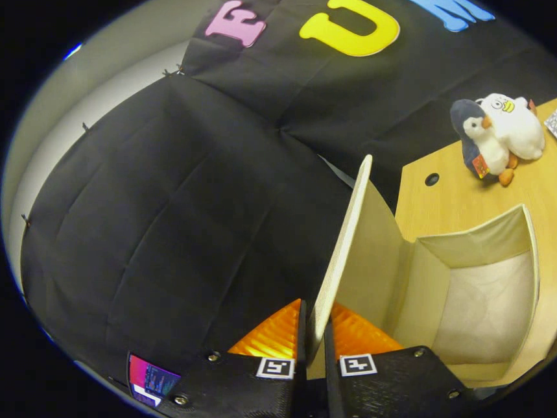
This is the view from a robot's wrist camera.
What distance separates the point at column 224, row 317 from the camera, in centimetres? About 71.1 centimetres
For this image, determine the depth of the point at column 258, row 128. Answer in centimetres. About 93.7 centimetres
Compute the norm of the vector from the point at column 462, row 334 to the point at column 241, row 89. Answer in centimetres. About 125.6 centimetres
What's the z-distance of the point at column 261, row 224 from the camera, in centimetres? About 86.5 centimetres
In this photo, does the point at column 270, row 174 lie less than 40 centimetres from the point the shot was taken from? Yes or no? No
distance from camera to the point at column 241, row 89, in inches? About 34.6 inches
